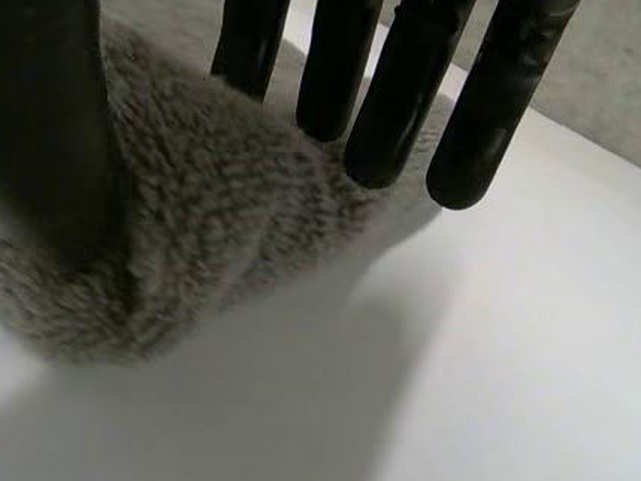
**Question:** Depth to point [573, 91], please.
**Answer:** 58.1 centimetres

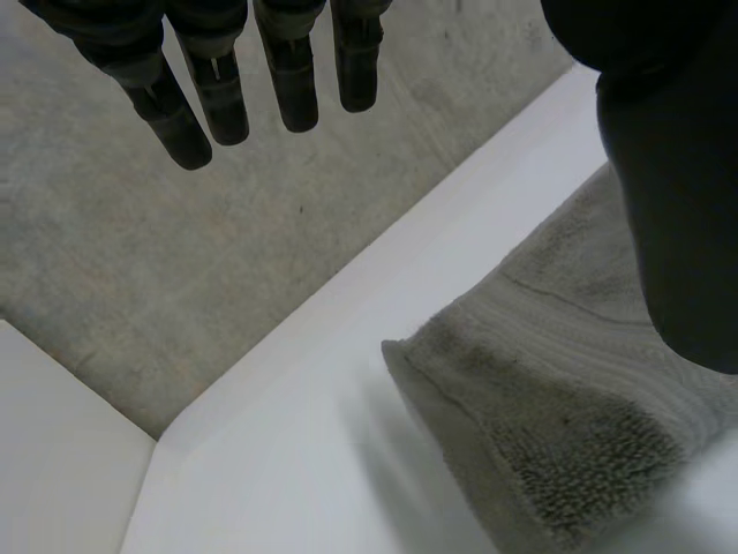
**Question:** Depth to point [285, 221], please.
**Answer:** 59.5 centimetres

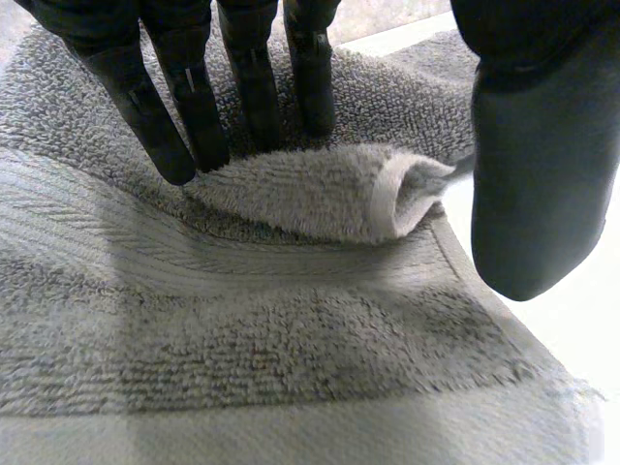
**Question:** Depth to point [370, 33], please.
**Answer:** 76.7 centimetres

